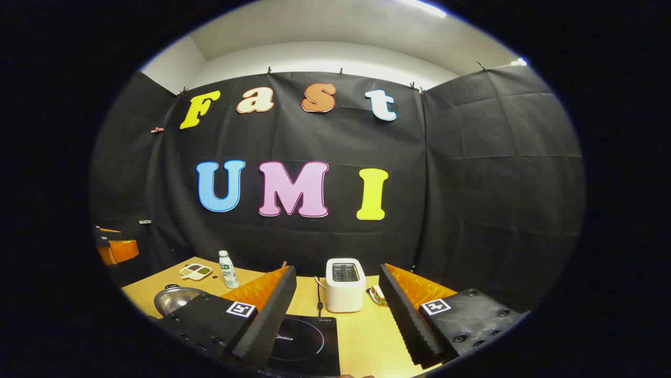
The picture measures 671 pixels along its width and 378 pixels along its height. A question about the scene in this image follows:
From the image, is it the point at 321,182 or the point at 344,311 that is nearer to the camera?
the point at 344,311

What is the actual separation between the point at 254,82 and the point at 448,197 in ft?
4.908

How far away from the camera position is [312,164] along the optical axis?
84.9 cm

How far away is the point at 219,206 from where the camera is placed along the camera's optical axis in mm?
768

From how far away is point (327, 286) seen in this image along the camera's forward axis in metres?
0.434

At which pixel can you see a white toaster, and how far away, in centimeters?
[345,286], 41.8 centimeters

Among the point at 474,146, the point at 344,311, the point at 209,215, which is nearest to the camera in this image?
the point at 344,311

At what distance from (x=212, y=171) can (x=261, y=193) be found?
346 mm

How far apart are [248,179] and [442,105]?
1369 millimetres

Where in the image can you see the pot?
(175,299)

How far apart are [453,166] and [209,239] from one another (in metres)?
1.508

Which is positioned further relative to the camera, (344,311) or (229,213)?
(229,213)

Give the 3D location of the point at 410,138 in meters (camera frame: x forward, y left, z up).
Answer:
(0.954, -0.472, 0.395)

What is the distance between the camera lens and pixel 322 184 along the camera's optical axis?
0.855 metres

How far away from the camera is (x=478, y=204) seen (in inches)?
24.18

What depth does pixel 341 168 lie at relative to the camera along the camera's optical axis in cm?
87.1

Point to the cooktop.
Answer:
[306, 341]

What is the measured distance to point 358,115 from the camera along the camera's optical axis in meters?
0.904

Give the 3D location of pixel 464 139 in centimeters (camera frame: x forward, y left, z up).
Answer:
(71.4, -73.7, 35.3)

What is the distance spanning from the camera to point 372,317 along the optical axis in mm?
394
